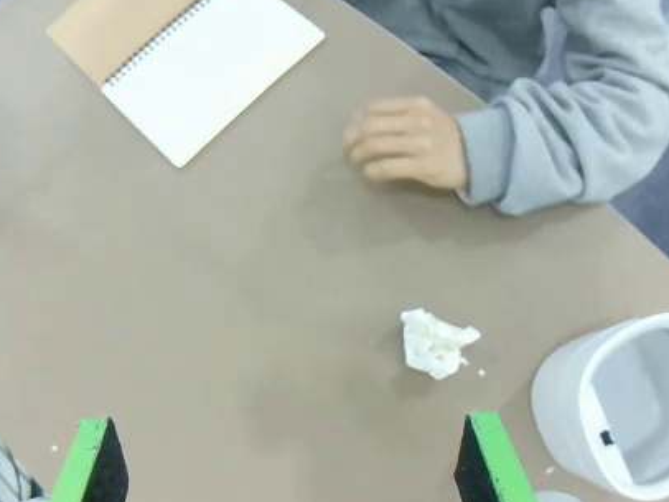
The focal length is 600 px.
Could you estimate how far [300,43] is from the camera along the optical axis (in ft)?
2.02

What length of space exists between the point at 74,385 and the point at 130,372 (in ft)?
0.21

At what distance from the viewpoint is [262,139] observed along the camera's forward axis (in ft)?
1.95

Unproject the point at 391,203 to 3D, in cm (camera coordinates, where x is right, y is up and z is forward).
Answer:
(5.5, 4.6, 57.3)

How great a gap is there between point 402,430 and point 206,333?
0.20 meters

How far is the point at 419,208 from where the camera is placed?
1.873 ft

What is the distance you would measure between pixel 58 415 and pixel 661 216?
152.4 cm

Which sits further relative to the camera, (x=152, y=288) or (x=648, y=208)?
(x=648, y=208)

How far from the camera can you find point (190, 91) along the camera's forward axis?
0.61 m

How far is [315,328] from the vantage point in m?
0.55

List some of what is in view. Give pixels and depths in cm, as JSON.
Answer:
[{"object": "paper ball", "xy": [437, 343], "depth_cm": 52.3}]

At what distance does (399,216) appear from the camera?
0.57 metres

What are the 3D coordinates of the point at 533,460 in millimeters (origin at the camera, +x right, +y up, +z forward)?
(185, -193, 512)

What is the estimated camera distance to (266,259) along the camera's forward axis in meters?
0.57

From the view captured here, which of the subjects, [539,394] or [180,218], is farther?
[180,218]

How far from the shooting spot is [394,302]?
1.810 ft

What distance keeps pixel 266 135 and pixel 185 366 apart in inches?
9.51

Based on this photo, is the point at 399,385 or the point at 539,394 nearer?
the point at 539,394
